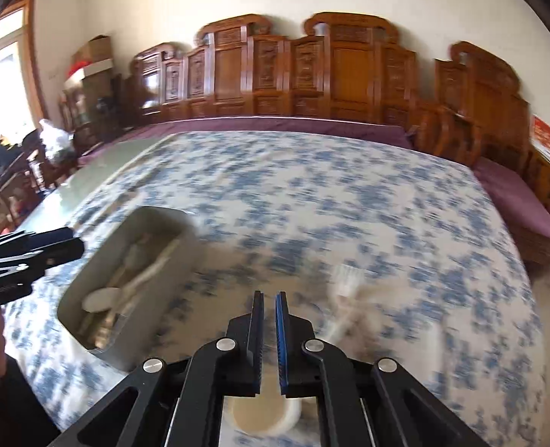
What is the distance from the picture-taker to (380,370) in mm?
61

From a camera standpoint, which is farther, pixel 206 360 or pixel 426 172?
pixel 426 172

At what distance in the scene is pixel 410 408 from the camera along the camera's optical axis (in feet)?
0.154

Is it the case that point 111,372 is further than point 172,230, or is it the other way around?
point 172,230

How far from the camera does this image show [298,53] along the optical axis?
104.0 centimetres

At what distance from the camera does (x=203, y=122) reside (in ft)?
4.158

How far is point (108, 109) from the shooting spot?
1.337 m

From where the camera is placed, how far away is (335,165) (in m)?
0.481

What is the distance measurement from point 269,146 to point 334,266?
1.285ft

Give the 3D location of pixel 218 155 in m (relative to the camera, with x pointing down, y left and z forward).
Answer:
(-0.171, 0.140, 0.556)

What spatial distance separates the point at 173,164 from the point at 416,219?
0.553 metres

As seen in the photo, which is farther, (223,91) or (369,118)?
(223,91)

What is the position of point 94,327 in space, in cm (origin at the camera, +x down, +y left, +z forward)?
(12.8, 23.2, 21.1)

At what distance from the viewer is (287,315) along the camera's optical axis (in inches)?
3.83

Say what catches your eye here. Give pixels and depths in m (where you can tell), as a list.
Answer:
- tray (179, 229)
- blurred white fork (346, 286): 0.254 m

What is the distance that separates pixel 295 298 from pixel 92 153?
1.673 metres

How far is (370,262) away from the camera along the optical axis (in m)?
0.278

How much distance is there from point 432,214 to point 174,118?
65.69 inches
